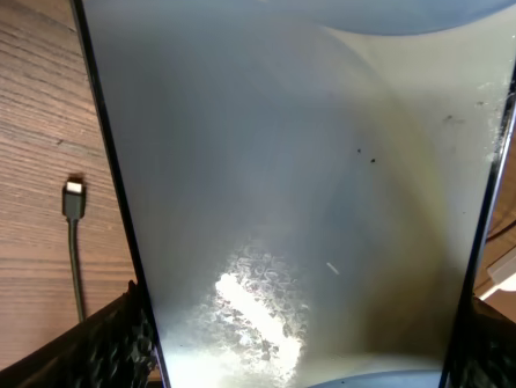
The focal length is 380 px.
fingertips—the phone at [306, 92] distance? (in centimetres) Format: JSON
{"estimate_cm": 5.7}
